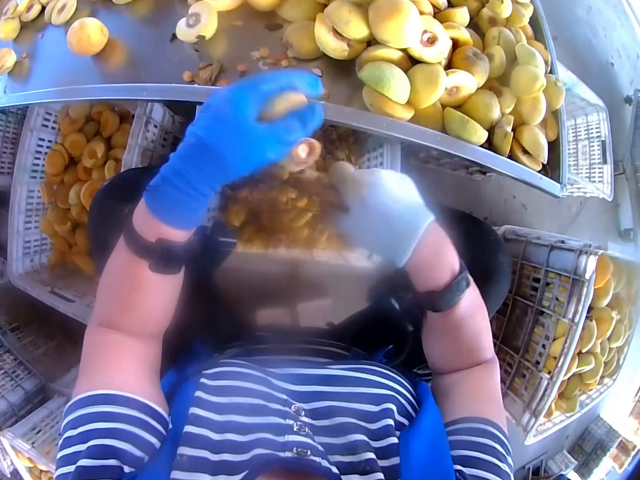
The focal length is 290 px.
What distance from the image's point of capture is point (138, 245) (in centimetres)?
22.2

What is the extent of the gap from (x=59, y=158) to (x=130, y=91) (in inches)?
18.77

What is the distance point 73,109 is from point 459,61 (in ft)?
2.776

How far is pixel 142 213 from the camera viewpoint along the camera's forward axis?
0.216 meters

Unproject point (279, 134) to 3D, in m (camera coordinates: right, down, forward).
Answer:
(-0.031, -0.086, 0.227)

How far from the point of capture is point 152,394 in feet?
0.695

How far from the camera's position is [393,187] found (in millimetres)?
276

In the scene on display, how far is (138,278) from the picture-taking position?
230 mm

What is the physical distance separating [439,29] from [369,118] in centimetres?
16.5

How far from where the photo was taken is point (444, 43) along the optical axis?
0.945 feet

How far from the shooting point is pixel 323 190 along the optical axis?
0.302 meters

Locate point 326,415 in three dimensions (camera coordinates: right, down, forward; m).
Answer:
(0.014, 0.159, 0.233)

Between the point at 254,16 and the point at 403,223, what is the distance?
35.9 cm

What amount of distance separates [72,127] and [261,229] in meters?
0.564

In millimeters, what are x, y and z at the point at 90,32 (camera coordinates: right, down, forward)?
(-316, -309, 242)

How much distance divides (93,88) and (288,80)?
27.7 centimetres

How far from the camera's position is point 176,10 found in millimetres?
313

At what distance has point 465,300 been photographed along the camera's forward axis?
10.63 inches
